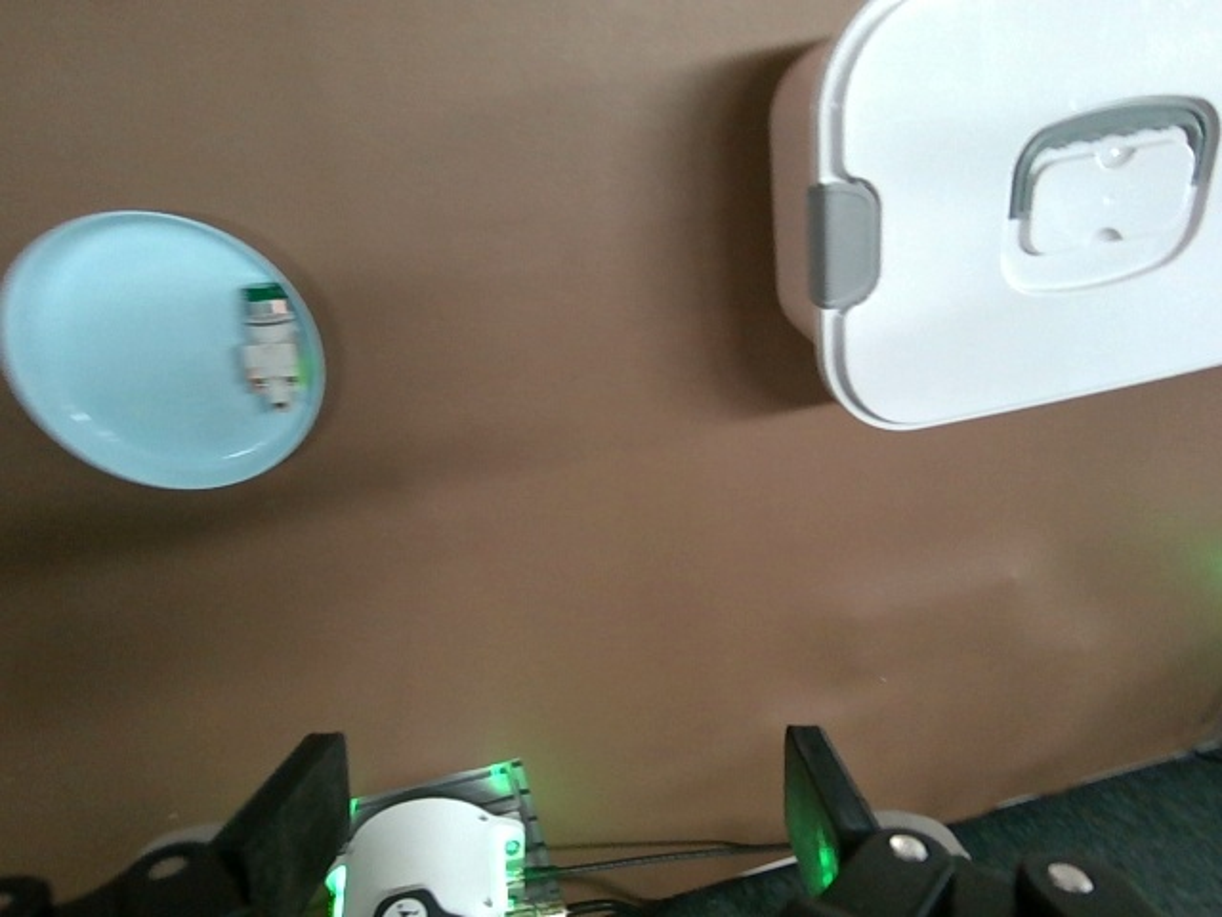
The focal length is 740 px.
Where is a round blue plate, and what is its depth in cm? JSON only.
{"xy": [121, 304], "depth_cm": 46.8}
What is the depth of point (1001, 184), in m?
0.392
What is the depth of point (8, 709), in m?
0.575
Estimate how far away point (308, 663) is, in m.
0.610
